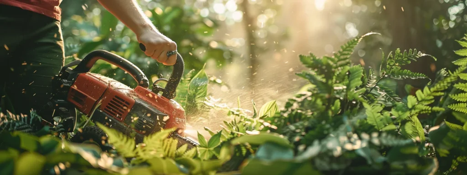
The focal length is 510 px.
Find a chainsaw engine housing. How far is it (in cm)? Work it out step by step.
Pixel: (121, 97)
Edge pixels: (54, 79), (185, 118)
Apparent size = sqrt((185 - 54)^2 + (118 - 79)^2) = 137 px
Real size: about 37.7 cm
Depth = focal length * real size / apparent size = 510 * 37.7 / 137 = 140.3 cm
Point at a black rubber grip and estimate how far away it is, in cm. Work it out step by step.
Pixel: (112, 61)
Edge pixels: (83, 58), (147, 78)
Apparent size = sqrt((147 - 83)^2 + (78 - 58)^2) = 67 px
Real size: about 19.7 cm
Depth = focal length * real size / apparent size = 510 * 19.7 / 67 = 150.0 cm
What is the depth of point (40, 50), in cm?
135.7
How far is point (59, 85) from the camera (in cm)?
147.0
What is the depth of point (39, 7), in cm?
135.2
